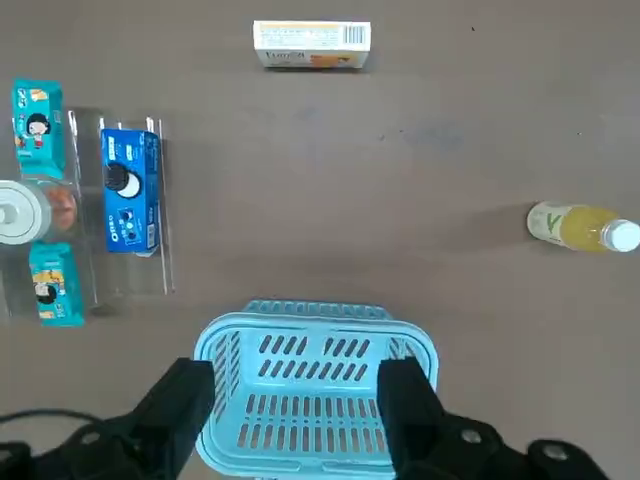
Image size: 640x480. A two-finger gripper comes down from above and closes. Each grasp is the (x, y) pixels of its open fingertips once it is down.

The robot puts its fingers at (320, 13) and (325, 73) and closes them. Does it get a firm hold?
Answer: Yes

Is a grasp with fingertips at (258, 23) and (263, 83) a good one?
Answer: No

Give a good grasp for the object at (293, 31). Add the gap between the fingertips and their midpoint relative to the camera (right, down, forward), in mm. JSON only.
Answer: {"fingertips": [[308, 70], [310, 15]], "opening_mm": 73, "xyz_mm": [-19, -283, 542]}

